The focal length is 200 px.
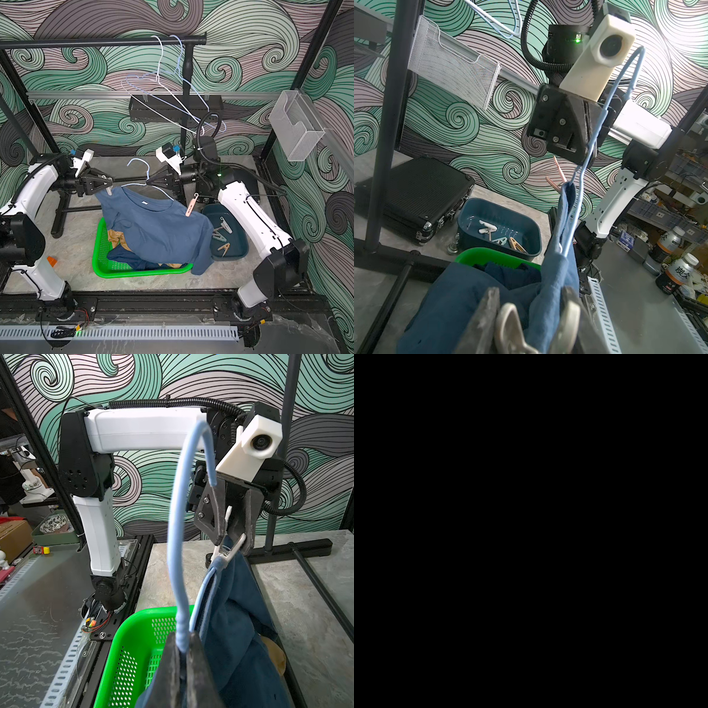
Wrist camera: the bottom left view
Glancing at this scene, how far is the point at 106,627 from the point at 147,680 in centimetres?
17.1

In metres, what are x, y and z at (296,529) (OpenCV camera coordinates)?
(0.459, -0.006, 0.755)

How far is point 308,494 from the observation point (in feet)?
2.227

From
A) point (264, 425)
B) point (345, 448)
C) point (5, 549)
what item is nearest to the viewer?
point (264, 425)

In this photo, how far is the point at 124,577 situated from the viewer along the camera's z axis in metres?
0.655

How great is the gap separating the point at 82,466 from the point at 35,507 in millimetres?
1328

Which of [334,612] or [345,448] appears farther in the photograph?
[345,448]

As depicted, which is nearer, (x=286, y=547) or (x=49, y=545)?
(x=286, y=547)

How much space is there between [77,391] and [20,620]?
649 millimetres

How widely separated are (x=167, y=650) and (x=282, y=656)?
36.6cm

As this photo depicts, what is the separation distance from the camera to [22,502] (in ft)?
4.395

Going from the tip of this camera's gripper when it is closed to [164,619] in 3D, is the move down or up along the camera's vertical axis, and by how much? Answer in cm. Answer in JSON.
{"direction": "down", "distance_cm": 13.4}

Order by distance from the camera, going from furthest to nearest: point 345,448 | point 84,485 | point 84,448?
point 345,448 → point 84,485 → point 84,448

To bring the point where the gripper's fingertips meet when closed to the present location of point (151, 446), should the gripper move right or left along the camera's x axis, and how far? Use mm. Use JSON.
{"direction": "left", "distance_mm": 42}

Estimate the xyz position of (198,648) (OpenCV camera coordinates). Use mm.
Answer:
(9, 45, 82)

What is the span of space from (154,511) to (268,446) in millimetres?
602

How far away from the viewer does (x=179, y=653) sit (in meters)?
0.079

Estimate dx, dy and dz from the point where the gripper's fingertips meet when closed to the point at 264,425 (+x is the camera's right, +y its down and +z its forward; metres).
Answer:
(0.086, -0.150, 0.104)

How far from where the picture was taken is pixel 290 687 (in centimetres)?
37.7

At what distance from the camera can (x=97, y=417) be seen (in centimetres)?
29.2

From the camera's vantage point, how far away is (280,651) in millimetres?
352

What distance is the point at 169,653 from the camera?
80 mm

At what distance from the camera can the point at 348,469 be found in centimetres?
61.9

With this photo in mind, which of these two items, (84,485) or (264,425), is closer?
(264,425)

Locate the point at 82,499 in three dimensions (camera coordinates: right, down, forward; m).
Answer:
(-0.172, -0.054, 0.368)

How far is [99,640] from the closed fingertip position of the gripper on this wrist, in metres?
0.507

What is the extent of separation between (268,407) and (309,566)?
1.685 ft
